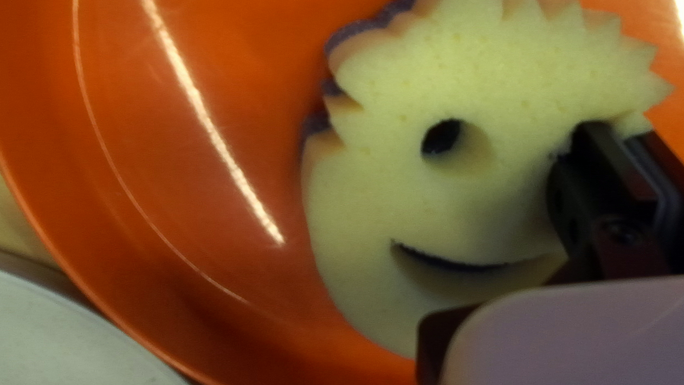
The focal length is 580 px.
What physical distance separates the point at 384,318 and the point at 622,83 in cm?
9.1

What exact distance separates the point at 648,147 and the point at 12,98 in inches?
6.30

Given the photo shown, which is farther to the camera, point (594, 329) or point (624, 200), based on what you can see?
point (624, 200)

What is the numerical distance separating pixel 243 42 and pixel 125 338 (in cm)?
11.0

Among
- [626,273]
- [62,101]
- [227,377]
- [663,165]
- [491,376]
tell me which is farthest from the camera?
[227,377]

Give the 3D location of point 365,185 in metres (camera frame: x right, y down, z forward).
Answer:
(0.006, -0.002, 0.150)

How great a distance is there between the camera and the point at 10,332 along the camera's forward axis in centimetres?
20.3

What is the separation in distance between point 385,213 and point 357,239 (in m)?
0.011

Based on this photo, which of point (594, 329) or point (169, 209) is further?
point (169, 209)

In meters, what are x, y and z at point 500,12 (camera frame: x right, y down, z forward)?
(0.036, -0.041, 0.128)

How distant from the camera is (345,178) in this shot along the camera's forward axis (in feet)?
0.488

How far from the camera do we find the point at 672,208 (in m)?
0.114

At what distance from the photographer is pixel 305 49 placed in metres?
0.168

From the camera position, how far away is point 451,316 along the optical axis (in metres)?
0.103

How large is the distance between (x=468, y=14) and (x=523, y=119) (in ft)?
0.098

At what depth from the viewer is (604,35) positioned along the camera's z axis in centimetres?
12.9

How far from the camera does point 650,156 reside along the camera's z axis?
12.7 cm

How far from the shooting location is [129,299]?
17.9 centimetres

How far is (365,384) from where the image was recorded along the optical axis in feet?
0.663

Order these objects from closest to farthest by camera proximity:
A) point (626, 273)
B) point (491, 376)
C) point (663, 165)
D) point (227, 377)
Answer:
point (491, 376)
point (626, 273)
point (663, 165)
point (227, 377)

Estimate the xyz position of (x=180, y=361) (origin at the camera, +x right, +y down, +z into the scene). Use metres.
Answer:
(-0.049, 0.052, 0.183)

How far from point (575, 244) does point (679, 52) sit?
0.083 m

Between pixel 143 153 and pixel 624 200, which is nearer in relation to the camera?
pixel 624 200
